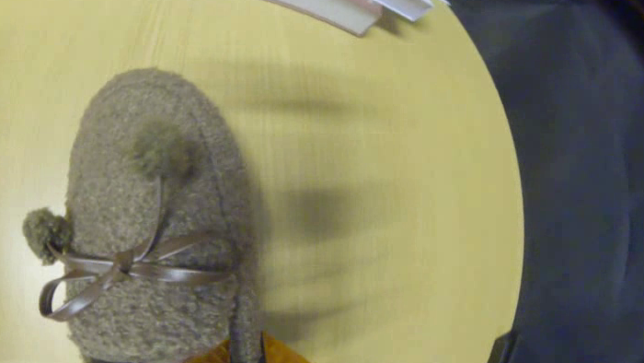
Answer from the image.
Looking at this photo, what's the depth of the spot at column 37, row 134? 12.4 centimetres
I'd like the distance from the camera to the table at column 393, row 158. 23.4 centimetres
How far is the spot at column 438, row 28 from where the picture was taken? 34.4 centimetres
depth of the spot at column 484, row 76 35.7 centimetres
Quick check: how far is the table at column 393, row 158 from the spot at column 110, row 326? 21.9 centimetres
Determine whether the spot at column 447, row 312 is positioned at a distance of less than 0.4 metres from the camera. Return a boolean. true
